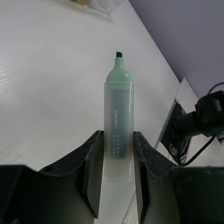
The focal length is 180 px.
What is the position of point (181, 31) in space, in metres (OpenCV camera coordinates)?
(0.244, -0.283, 0.625)

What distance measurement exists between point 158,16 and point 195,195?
0.72m

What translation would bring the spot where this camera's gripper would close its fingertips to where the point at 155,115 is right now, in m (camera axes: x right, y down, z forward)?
(0.101, -0.011, 0.295)

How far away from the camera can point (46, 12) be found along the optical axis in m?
0.32

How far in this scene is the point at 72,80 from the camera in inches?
11.87

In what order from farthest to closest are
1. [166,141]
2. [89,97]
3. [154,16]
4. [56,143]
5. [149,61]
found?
[154,16] → [149,61] → [166,141] → [89,97] → [56,143]

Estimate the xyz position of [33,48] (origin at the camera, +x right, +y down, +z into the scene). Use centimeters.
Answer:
(-11.3, -9.2, 27.4)

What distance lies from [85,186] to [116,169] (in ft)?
0.21

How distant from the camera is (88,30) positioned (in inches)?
15.05

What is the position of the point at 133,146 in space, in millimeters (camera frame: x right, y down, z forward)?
(16, 25, 130)

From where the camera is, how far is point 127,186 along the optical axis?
29.7cm

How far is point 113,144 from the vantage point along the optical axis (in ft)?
0.45

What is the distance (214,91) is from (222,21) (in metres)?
0.24

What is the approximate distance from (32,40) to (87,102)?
12.1 cm

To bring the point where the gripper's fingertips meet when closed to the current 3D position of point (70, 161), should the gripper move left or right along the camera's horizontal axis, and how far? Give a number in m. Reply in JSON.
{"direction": "left", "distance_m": 0.025}

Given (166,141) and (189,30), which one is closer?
(166,141)

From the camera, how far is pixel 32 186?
43mm

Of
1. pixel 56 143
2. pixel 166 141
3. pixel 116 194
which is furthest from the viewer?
pixel 166 141

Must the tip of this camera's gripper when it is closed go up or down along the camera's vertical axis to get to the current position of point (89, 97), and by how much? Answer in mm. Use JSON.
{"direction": "up", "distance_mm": 42}

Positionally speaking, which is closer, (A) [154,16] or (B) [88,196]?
(B) [88,196]

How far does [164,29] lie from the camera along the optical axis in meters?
0.65

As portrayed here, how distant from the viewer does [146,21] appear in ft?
2.17

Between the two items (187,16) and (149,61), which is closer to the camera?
(149,61)

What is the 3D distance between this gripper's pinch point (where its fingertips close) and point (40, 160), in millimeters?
121

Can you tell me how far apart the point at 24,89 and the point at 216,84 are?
0.66 m

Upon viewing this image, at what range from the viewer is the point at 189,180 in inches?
1.25

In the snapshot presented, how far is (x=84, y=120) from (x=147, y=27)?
53.2 centimetres
